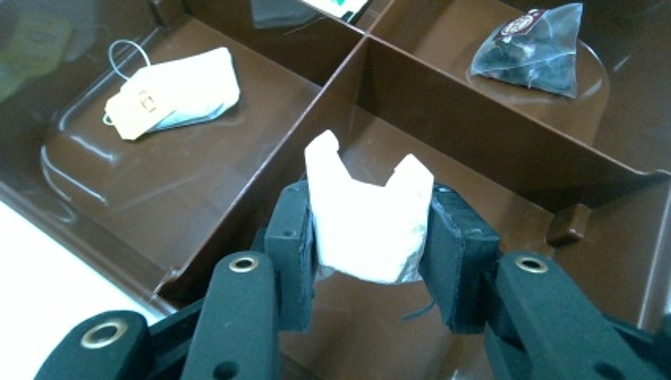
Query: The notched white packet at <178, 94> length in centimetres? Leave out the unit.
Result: 6.5
